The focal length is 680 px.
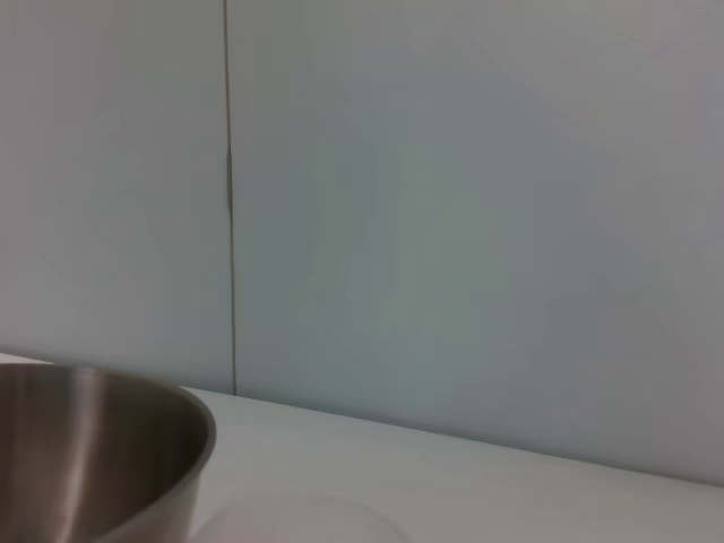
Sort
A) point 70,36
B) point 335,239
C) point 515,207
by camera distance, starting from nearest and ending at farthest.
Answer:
point 515,207, point 335,239, point 70,36

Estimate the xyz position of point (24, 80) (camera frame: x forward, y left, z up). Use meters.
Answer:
(0.669, 0.334, 0.186)

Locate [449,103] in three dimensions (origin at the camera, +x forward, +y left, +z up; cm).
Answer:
(48.4, -5.6, 12.0)

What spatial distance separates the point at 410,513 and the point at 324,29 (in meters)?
0.349

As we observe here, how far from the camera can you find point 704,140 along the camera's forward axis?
1.373 ft

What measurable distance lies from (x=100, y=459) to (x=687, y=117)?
0.375 m

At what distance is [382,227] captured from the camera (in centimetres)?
52.3

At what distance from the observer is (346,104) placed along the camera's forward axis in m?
0.520

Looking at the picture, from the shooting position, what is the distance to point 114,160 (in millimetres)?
635

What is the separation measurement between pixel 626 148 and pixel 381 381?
250 mm

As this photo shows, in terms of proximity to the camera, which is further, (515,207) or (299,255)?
(299,255)

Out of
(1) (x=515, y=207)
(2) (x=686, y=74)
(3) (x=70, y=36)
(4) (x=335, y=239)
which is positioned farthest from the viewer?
(3) (x=70, y=36)

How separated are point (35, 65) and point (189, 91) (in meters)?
0.186

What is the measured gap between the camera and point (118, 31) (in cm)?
60.9

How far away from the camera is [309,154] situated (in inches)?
21.35

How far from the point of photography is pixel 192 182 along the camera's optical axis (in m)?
0.600

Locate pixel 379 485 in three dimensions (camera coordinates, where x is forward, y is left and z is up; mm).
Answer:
(421, -6, -131)

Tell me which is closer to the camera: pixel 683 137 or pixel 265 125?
pixel 683 137

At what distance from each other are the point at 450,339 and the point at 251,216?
198 mm

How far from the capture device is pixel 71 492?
29.0 centimetres

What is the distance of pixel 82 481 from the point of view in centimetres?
29.1

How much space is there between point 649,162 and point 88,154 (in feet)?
1.610

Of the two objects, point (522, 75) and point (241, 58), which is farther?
point (241, 58)
